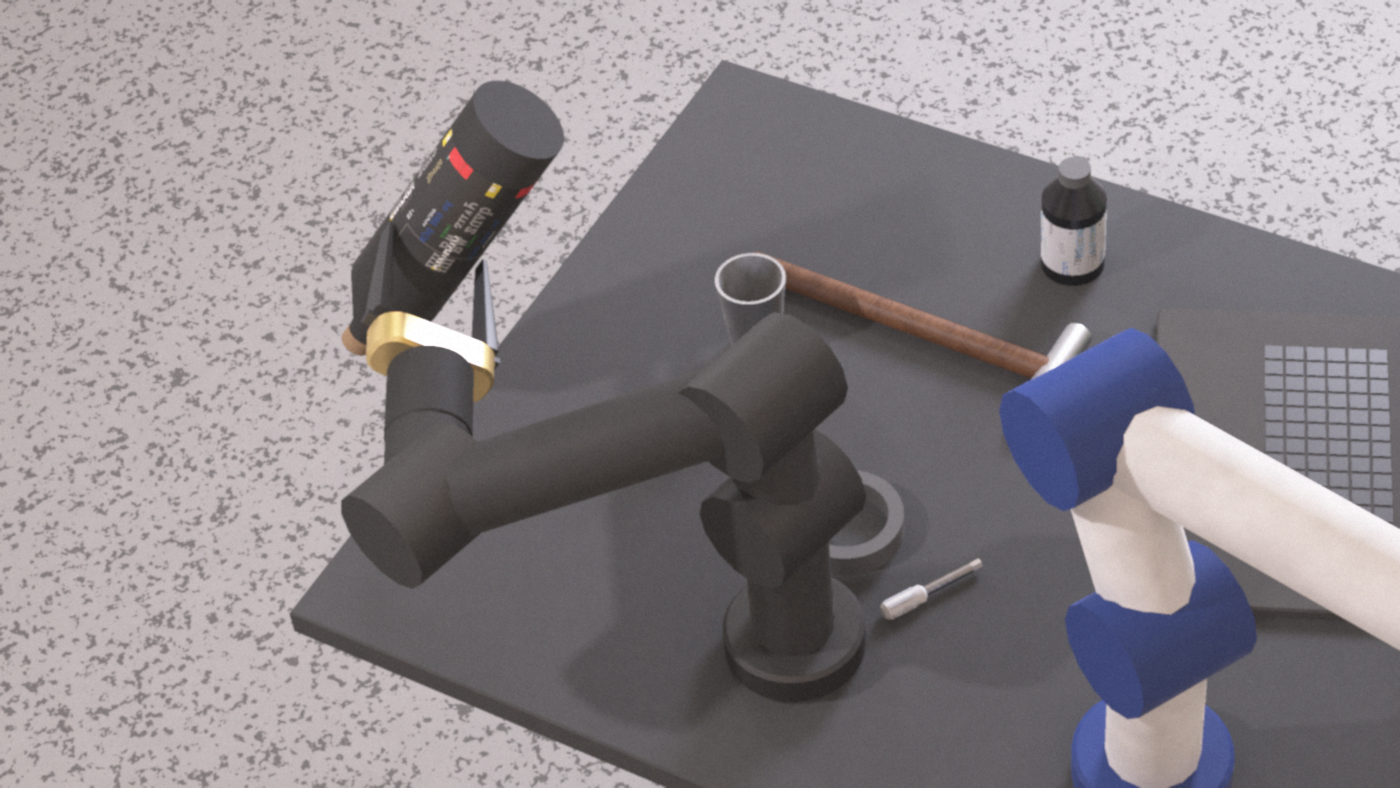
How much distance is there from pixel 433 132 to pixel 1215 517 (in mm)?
2106

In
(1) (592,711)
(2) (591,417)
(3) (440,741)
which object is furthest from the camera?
(3) (440,741)

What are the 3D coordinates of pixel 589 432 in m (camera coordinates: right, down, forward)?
(-0.088, 0.031, 2.388)

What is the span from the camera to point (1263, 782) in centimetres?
250.0

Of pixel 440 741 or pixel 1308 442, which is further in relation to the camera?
pixel 440 741

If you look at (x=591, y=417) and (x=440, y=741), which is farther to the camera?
(x=440, y=741)

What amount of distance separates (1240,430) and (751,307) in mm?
460

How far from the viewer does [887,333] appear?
9.417ft

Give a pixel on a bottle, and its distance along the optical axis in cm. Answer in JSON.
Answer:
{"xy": [1073, 225], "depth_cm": 283.2}

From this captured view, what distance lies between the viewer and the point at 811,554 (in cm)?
247.0

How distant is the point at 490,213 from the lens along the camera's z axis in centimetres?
258.5

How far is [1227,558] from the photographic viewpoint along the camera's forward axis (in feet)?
8.674

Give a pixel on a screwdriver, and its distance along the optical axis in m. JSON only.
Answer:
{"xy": [921, 593], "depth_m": 2.640}

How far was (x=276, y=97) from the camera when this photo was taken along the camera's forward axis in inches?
165.90

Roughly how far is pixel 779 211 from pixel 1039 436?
0.778 meters

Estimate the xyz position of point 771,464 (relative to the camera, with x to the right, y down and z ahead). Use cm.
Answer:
(5.6, 5.6, 237.2)

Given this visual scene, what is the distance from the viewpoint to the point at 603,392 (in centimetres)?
284.8

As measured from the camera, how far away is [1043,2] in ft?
13.858

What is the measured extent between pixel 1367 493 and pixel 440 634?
32.80 inches
